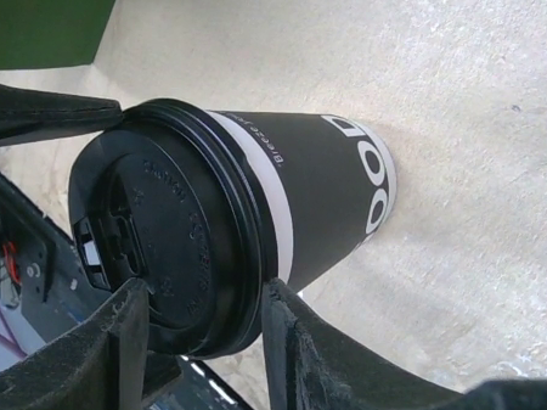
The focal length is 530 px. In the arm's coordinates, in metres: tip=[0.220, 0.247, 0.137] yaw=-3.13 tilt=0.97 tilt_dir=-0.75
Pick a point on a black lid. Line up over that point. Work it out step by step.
Black lid: pixel (163, 232)
Spot straight below the gripper: (218, 281)
Gap right in the image ≈ -0.024 m
Gap up in the image ≈ 0.010 m
Image right, in the arm's axes = (cos(yaw), sin(yaw)) = (cos(-3.13), sin(-3.13)) = (-1.000, -0.012)
Image up, in the arm's axes = (-sin(yaw), cos(yaw)) = (0.012, -1.000)
Move = gap right × image right + gap up × image up = -0.024 × (-1.000, -0.012) + 0.010 × (0.012, -1.000) = (0.024, -0.010) m
New position = tip + move = (0.220, 0.247) + (0.024, -0.010) = (0.244, 0.237) m
Distance to move = √(0.024² + (-0.010)²) = 0.026 m
Lined up before moving (within 0.02 m)? 0.026 ≥ 0.02, so no
